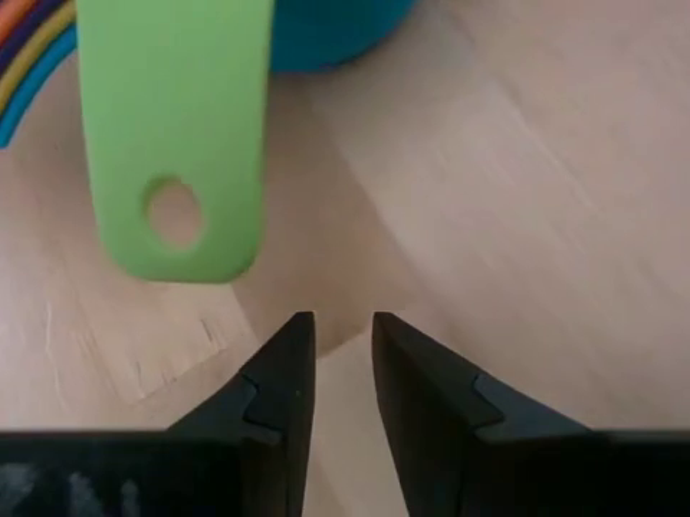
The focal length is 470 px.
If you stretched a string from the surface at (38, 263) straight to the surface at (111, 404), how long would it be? 5 centimeters.
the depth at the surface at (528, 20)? 13 centimeters.
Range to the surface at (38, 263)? 14 centimeters.
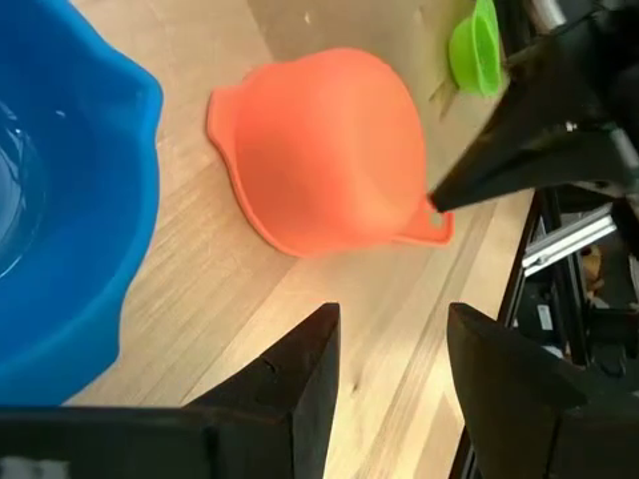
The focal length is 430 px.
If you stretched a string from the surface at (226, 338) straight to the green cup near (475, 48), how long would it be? 24 centimeters.
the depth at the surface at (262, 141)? 13 centimeters.
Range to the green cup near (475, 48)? 27 centimeters.
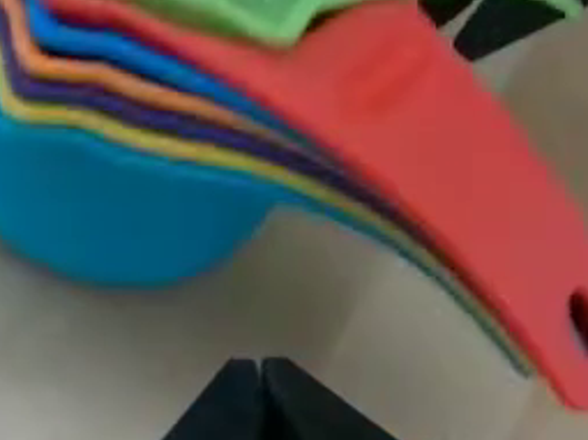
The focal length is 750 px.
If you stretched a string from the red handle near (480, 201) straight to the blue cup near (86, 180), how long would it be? 7 centimeters.
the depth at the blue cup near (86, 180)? 13 centimeters.
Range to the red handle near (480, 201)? 13 centimeters.
